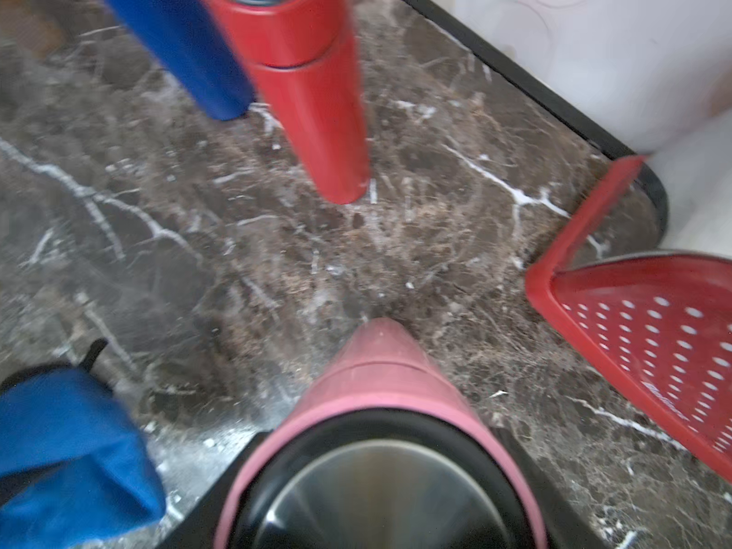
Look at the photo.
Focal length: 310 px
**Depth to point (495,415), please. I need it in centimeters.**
Roughly 30.6 cm

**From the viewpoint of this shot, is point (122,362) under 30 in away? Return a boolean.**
True

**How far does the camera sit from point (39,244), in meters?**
Roughly 0.356 m

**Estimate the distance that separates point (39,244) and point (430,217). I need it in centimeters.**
Roughly 43.1 cm

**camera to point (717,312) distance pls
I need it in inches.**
Roughly 5.9 in

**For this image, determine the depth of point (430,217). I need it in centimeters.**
Roughly 33.1 cm

